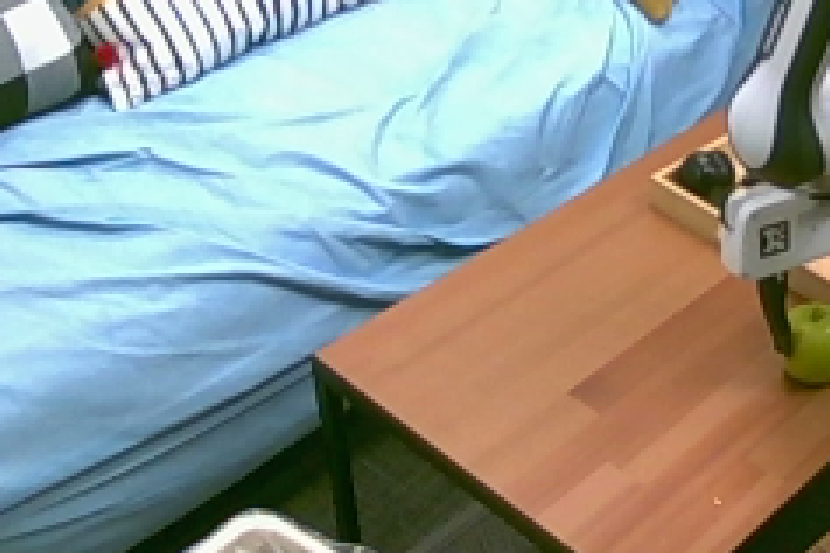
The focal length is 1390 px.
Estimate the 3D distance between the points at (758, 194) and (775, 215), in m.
0.024
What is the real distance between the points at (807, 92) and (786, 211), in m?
0.209
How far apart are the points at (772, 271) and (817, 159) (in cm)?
20.0
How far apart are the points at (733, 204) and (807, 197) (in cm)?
6.8
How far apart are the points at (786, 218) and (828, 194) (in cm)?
4.2
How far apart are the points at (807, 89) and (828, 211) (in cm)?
23.9
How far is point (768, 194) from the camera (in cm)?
122.2
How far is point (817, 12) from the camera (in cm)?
99.9
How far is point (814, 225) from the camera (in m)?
1.243
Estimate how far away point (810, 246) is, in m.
1.249
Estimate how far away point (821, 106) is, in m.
1.050
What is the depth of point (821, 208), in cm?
124.2
